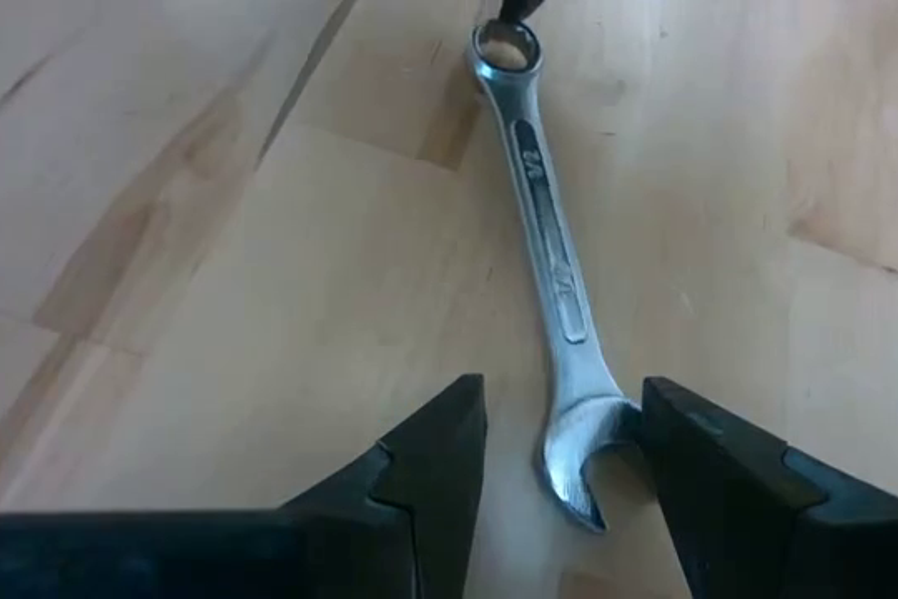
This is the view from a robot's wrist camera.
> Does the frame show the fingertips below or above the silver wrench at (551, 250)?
below
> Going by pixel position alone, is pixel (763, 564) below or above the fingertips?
below
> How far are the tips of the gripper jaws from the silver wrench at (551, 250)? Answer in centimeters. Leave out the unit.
3.0
